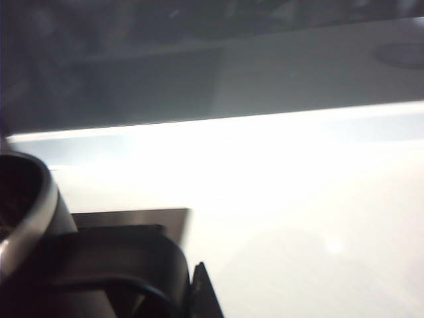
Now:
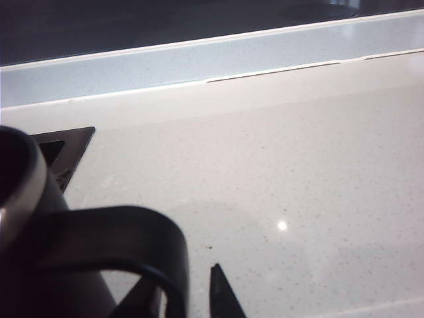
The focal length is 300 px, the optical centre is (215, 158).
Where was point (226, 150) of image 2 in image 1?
[336, 269]
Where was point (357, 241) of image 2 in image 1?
out of view
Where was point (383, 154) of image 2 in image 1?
out of view
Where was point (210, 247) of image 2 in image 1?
out of view
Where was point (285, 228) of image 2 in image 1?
out of view
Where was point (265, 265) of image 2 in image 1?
out of view
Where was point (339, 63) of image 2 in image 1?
out of view
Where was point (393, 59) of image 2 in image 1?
out of view
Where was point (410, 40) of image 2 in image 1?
out of view
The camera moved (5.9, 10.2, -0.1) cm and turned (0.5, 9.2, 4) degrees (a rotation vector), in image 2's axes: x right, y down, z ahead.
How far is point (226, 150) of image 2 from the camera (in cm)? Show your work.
Match in image 1: (336, 269)
Lens distortion: small
Corrected for the turn = (336, 269) rotated by (-0.5, -9.2, -4) degrees = (290, 260)
Shift in y = 260 - 150 = 110 px
Pixels from centre = 260 - 158 = 102 px
Depth = (focal length × move down - pixels from centre × move ahead) / shift = (300 × 10.2 - 102 × (-0.1)) / 110 = (3060 - (-10.2)) / 110 = 3070.2 / 110 = 27.9 cm
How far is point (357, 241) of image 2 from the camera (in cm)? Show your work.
Match in image 1: out of view, so can't triangulate
Estimated depth ≈ 18.2 cm
